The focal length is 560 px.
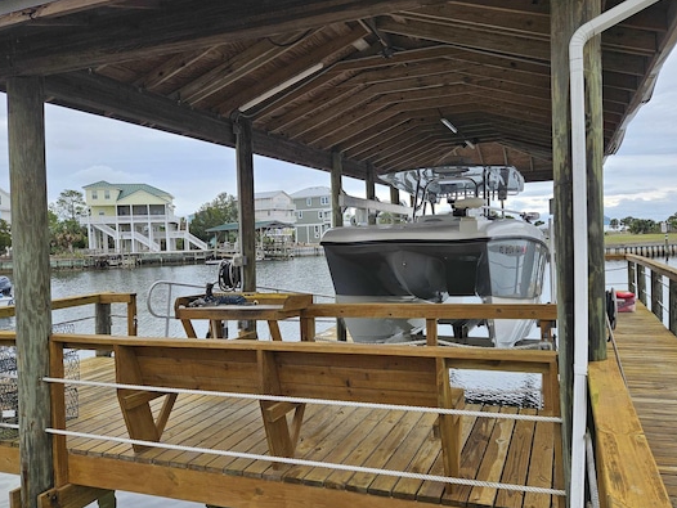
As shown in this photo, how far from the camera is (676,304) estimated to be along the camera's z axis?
5412 mm

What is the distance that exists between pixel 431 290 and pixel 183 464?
2889mm

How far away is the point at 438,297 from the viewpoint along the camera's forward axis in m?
5.35

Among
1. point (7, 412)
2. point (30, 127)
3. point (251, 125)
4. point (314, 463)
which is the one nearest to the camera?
point (314, 463)

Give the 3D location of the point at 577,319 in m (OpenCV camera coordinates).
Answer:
(0.86, 0.24, 1.99)

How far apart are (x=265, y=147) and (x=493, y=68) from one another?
264 cm

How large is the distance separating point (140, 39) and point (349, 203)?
347 centimetres

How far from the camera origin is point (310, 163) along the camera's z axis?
23.0ft

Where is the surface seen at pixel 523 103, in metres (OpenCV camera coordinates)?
(1.75, -1.42, 5.30)

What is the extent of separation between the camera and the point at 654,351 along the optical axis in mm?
4873

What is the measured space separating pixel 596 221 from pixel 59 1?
2585mm

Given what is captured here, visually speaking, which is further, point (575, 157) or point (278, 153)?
point (278, 153)

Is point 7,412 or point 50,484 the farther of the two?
point 7,412

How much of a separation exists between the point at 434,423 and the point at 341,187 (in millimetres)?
4297

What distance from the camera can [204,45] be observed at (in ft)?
9.88

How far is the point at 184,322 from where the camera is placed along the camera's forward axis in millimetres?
4538

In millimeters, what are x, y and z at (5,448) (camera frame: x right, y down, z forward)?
(-2188, 1280, 3763)

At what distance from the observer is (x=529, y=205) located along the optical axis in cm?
1041

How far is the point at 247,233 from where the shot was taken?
5.76 metres

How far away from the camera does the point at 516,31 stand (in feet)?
10.2

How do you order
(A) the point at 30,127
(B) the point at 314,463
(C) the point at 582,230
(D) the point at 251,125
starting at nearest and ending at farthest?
(C) the point at 582,230 < (B) the point at 314,463 < (A) the point at 30,127 < (D) the point at 251,125

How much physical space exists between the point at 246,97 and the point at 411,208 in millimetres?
2834

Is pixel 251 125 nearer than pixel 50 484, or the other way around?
pixel 50 484
